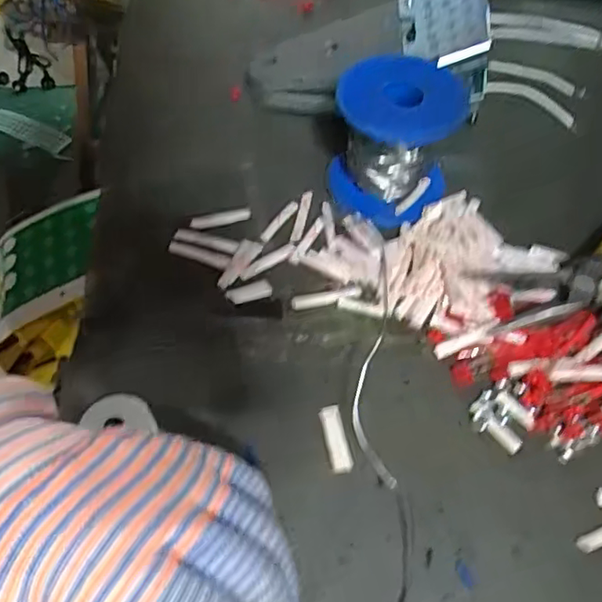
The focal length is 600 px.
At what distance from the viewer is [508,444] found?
259mm

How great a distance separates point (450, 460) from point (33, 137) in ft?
5.045

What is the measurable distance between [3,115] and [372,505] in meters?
1.572

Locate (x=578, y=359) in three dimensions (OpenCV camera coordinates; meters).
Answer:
(0.128, 0.027, 0.277)

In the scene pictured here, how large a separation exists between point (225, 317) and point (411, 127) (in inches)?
4.94

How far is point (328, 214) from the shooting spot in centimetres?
32.9

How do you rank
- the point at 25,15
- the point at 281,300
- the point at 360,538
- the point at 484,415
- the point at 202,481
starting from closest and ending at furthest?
1. the point at 202,481
2. the point at 360,538
3. the point at 484,415
4. the point at 281,300
5. the point at 25,15

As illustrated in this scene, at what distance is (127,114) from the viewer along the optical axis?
364mm

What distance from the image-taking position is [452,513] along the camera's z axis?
0.788 feet

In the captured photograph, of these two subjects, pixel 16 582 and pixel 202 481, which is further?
pixel 202 481

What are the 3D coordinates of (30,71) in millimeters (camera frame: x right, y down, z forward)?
(-735, -622, 1639)

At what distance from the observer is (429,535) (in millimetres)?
236

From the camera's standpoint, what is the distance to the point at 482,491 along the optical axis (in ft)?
0.807

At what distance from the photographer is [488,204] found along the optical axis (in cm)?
34.8

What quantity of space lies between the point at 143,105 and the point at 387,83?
0.497ft

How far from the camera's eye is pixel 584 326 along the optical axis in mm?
284

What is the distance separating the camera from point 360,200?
333 millimetres

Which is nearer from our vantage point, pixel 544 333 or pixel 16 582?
pixel 16 582

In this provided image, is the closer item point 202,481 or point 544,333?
point 202,481

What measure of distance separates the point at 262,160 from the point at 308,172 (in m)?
0.030

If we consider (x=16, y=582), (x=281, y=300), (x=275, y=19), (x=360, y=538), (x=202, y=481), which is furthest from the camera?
(x=275, y=19)

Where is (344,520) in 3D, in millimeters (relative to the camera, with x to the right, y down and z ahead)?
(17, 86, 238)

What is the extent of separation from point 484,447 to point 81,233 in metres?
0.228
